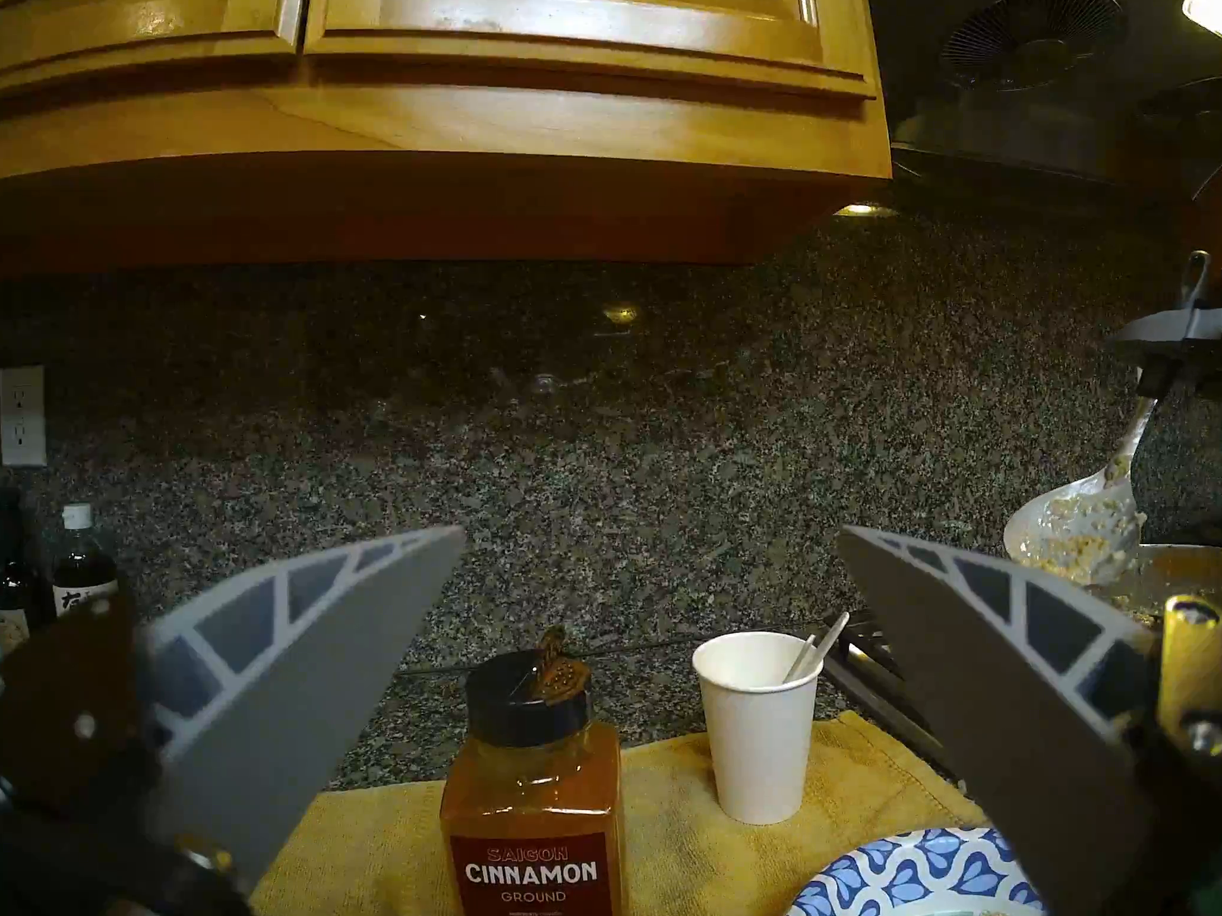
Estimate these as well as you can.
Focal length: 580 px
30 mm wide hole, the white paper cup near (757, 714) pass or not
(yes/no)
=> No
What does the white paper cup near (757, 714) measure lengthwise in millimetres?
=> Approx. 125 mm
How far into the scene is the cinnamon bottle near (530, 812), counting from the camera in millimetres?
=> Approx. 212 mm
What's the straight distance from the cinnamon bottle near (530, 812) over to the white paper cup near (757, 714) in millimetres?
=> Approx. 177 mm
